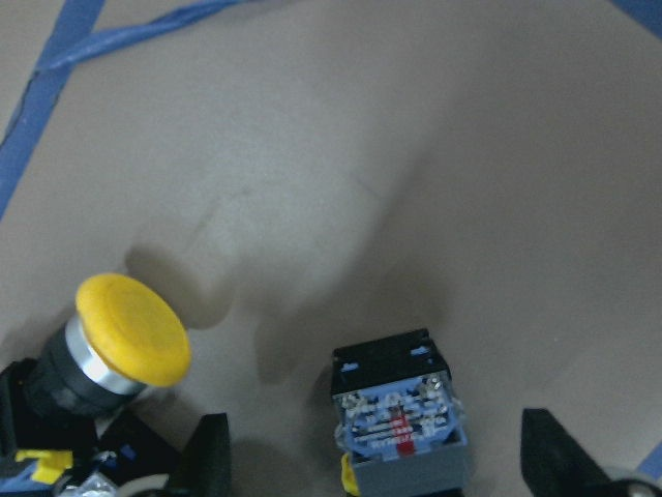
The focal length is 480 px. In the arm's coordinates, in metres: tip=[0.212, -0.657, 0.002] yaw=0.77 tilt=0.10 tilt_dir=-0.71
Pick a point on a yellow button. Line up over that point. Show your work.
Yellow button: pixel (134, 330)
Where the gripper would land: (371, 422)
Gap right in the image: about -0.066 m
Gap up in the image: about 0.043 m
Image right, in the arm's axes = (cos(yaw), sin(yaw)) = (cos(0.77), sin(0.77)) = (0.718, 0.696)
Image up, in the arm's axes = (-sin(yaw), cos(yaw)) = (-0.696, 0.718)
Move = gap right * image right + gap up * image up = -0.066 * (0.718, 0.696) + 0.043 * (-0.696, 0.718) = (-0.077, -0.015) m
Target = tip + move = (0.212, -0.657) + (-0.077, -0.015) = (0.135, -0.672) m
Length of the move = sqrt((-0.077)^2 + (-0.015)^2) = 0.078 m
Lined up to begin with (within 0.02 m)? 0.078 >= 0.02, so no
